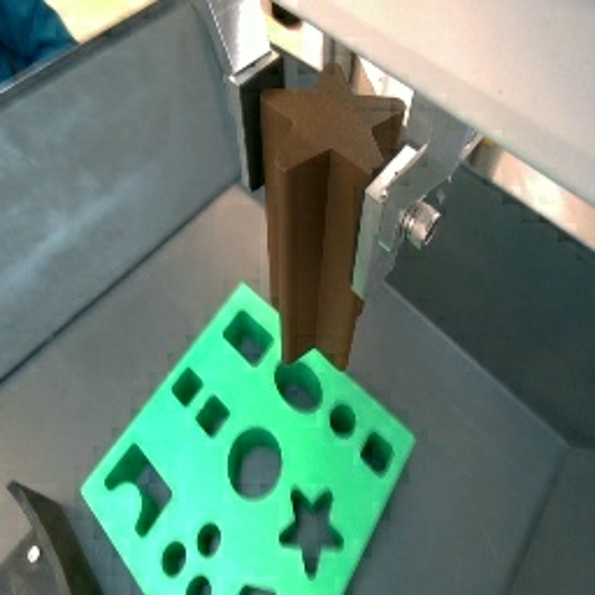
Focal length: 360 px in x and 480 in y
[INFO] distant one of pixel column 73, row 472, pixel column 231, row 498: pixel column 73, row 472
[INFO] pixel column 431, row 486 z distance from camera (cm): 37.3
[INFO] larger camera distance pixel column 26, row 361 or pixel column 521, row 440: pixel column 26, row 361
[INFO] lens-to-pixel column 152, row 210 distance (cm): 51.8
[INFO] pixel column 235, row 359 depth estimate (cm): 39.0
[INFO] pixel column 431, row 486 ↔ pixel column 26, row 361 distance (cm): 48.9
